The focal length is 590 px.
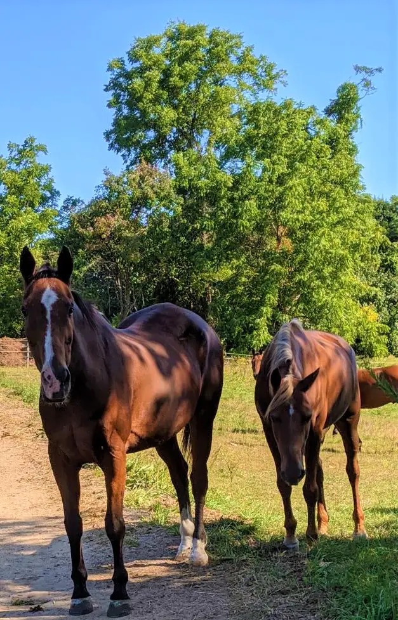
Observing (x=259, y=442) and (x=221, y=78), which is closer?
(x=259, y=442)

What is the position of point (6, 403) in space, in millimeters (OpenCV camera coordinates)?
(-4185, 2037, 12891)

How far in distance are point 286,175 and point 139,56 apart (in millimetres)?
13546

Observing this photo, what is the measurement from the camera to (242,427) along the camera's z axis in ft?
41.8

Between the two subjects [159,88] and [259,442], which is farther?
[159,88]

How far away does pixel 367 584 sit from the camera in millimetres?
3322

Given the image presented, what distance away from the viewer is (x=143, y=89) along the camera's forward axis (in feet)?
104

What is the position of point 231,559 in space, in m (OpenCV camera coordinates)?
(0.25, 1.93, 4.57)

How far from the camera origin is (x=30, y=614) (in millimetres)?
3711

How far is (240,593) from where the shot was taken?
3.81m

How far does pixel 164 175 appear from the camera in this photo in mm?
28234

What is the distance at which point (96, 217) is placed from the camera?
27.1 meters

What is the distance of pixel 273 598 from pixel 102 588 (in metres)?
1.28

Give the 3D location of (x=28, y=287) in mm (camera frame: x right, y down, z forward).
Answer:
(-1022, -135, 3547)

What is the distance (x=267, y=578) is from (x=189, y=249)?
23607 millimetres

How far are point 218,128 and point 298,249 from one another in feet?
36.0

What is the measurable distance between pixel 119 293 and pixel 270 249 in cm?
777

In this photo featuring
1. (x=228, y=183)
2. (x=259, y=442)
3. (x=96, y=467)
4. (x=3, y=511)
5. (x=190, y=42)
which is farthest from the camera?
(x=190, y=42)

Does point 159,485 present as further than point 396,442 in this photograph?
No

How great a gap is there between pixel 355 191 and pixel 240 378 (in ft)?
51.9

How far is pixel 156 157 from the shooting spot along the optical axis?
3303 centimetres

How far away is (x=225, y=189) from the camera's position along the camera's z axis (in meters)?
25.0

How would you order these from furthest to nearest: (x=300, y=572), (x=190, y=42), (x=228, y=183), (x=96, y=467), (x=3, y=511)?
(x=190, y=42) > (x=228, y=183) > (x=96, y=467) > (x=3, y=511) > (x=300, y=572)
